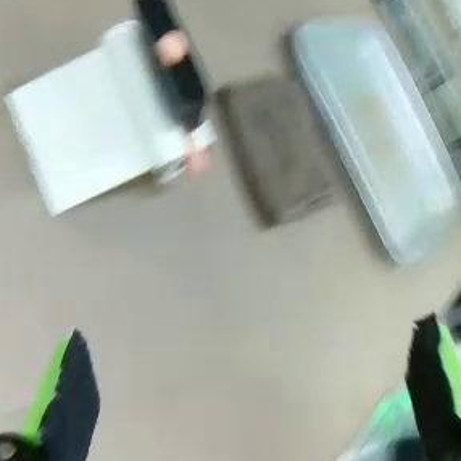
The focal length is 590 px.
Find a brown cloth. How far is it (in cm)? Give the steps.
Location: (278, 149)
Edges: (254, 80), (300, 216)
Size in the image = √((300 − 254)² + (216 − 80)²) = 144 px
True size ≈ 16.7 cm
Distance from the camera = focal length × true size / size in the image = 590 × 16.7 / 144 = 68.4 cm
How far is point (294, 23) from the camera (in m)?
0.834
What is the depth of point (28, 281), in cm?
39.8
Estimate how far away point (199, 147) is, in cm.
48.3
